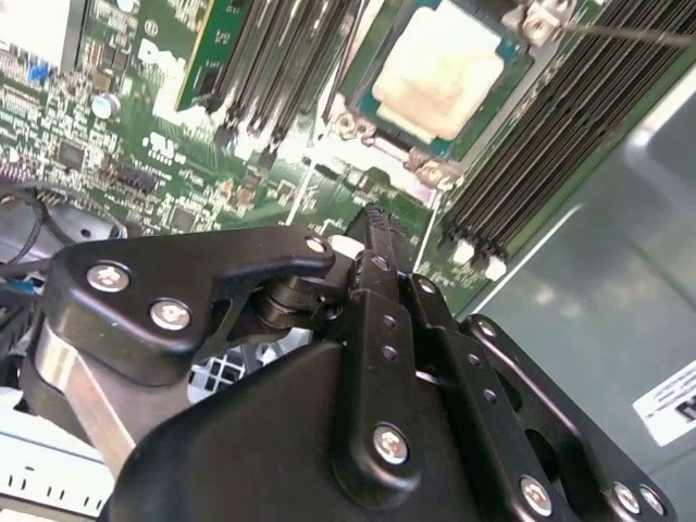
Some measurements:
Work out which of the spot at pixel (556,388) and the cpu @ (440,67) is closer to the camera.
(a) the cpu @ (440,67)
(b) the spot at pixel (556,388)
b
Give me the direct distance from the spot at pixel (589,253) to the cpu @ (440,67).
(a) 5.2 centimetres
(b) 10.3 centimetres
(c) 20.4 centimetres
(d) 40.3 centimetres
b
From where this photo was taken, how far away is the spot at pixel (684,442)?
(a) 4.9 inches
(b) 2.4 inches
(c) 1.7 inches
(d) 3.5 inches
a
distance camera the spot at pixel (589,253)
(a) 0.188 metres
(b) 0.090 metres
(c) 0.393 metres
a
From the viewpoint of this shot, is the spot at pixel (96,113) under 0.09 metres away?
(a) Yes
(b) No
b
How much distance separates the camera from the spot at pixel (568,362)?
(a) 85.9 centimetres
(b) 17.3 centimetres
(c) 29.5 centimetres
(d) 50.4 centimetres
b
